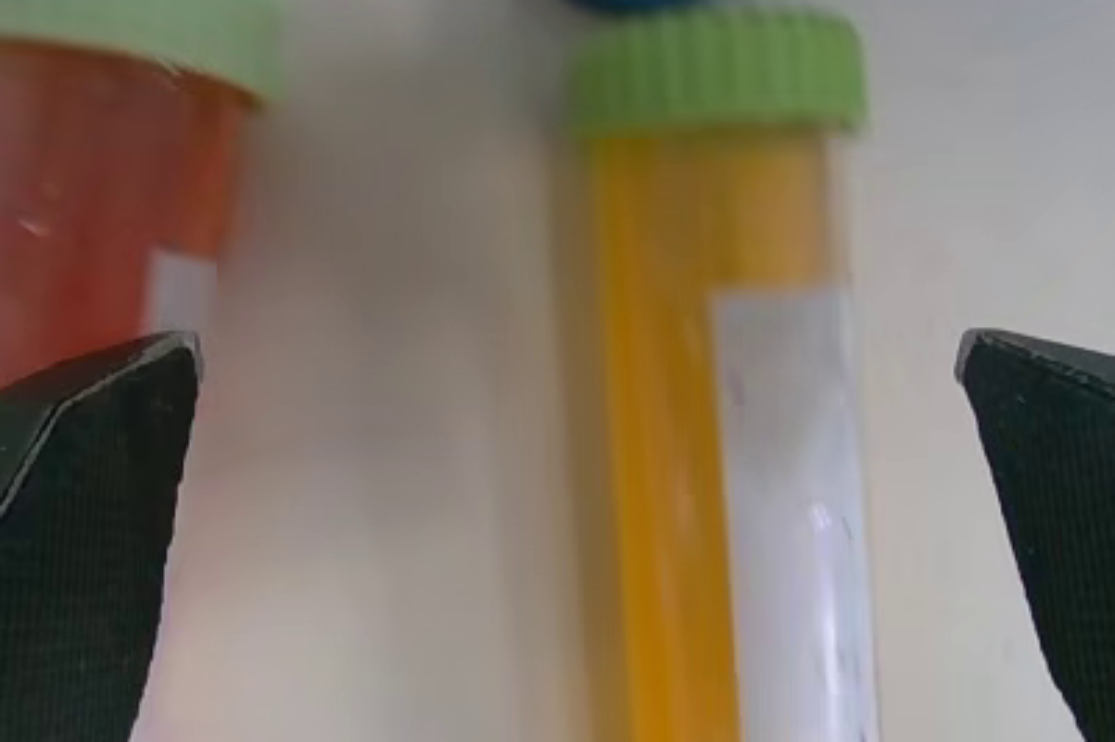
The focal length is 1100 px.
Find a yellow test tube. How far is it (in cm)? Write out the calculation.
Position in the image: (710, 118)
Endpoints: (613, 480), (861, 472)
Size in the image = √((861 - 613)² + (480 - 472)²) = 248 px
Physical size ≈ 2.7 cm
Depth = focal length · physical size / size in the image = 1100 · 2.7 / 248 = 12.0 cm
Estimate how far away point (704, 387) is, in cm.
11.6
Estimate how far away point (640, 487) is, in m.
0.120
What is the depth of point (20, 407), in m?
0.075
